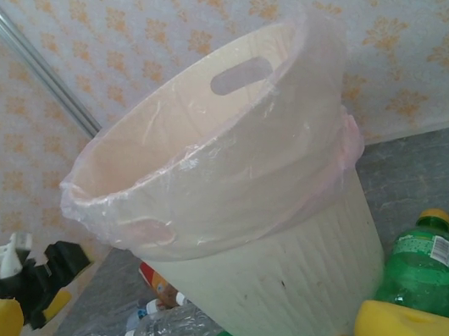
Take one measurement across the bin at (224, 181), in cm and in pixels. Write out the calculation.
True span ≈ 32.0 cm
Opposite edges: (158, 89), (381, 247)
Apparent span = √((381 - 158)² + (247 - 89)²) = 273 px
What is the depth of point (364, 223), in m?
0.311
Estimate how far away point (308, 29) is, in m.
0.231
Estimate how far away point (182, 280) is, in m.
0.297
